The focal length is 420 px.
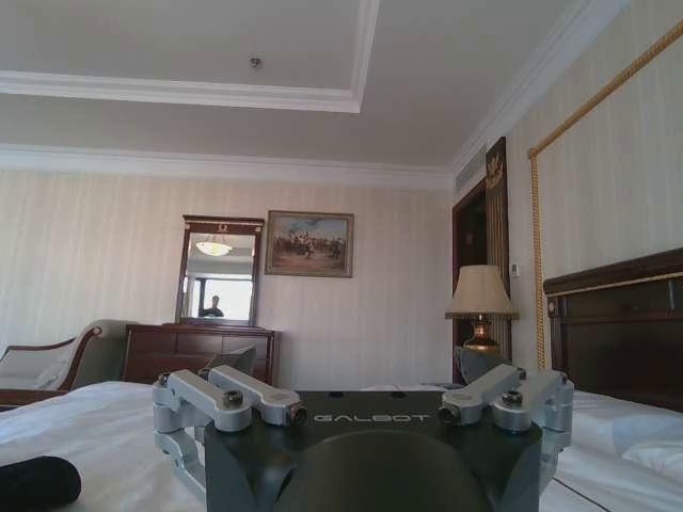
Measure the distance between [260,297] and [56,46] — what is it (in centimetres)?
231.1

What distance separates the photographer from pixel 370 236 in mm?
3887

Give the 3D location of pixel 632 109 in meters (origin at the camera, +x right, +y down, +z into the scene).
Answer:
(1.163, -0.591, 1.641)

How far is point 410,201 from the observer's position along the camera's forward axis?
3.959 meters

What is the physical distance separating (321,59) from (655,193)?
200.6 cm

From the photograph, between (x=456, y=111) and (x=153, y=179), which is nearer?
(x=456, y=111)

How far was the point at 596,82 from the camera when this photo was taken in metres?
1.886

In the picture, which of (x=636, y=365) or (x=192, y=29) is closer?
(x=636, y=365)

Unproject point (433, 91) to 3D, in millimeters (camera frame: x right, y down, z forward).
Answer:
(642, -1120, 2785)

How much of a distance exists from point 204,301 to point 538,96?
298.4 centimetres

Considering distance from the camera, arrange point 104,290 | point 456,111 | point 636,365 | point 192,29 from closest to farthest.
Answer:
1. point 636,365
2. point 192,29
3. point 456,111
4. point 104,290

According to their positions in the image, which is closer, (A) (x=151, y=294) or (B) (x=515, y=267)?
(B) (x=515, y=267)

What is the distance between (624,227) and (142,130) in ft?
11.271

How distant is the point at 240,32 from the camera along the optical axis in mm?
2450

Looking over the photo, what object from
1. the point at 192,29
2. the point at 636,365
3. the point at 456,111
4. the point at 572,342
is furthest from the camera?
the point at 456,111

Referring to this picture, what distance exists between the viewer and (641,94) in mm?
1599

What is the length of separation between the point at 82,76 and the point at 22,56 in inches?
13.27

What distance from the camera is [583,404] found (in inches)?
53.56

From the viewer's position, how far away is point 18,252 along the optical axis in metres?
3.735

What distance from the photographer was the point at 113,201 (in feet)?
12.656

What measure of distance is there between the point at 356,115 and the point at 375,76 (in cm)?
49.8

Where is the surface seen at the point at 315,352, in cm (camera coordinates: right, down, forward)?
(-19.5, 82.6, 369.0)

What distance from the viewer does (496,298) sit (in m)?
2.402
